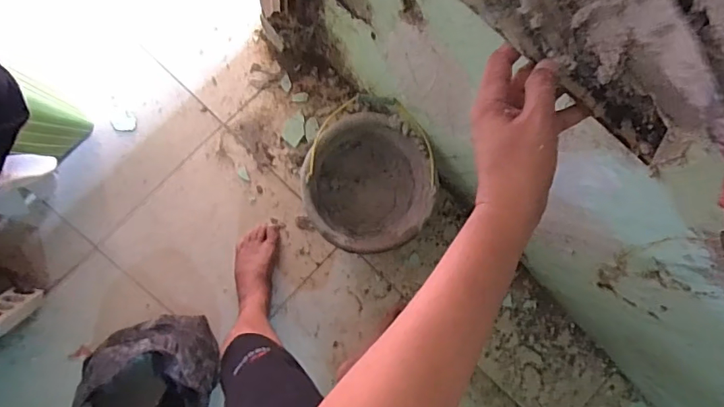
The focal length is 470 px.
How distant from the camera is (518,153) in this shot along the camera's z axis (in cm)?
32.5

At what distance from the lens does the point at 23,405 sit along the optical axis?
1.199m

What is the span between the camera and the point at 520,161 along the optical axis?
32.4 centimetres

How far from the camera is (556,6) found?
1.227 feet

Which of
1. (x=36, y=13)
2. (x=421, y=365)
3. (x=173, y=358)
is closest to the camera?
(x=421, y=365)

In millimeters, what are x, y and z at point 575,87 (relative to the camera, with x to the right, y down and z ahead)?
(174, -94, 372)

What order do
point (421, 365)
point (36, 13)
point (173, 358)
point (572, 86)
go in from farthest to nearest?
point (36, 13) → point (173, 358) → point (572, 86) → point (421, 365)

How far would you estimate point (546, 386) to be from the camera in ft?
4.194

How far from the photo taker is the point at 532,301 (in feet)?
4.134

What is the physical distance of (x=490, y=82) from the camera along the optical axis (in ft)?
1.161

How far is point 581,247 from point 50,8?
4.081 feet

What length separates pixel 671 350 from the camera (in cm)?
80.2

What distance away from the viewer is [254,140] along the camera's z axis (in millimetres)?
1182

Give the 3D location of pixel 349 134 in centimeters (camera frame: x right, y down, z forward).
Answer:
(-2.6, -16.5, 114.6)

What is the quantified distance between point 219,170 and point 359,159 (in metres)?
0.341

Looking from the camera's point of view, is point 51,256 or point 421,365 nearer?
point 421,365

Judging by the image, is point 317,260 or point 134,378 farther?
point 317,260

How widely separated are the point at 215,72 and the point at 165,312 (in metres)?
0.592

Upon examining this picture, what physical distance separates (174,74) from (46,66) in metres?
0.266

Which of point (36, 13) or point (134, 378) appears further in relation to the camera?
point (36, 13)

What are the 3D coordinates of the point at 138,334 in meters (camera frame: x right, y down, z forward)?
(-0.483, 0.285, 1.074)

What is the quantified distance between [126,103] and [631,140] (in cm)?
110.7

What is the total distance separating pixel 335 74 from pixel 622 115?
89.1 cm
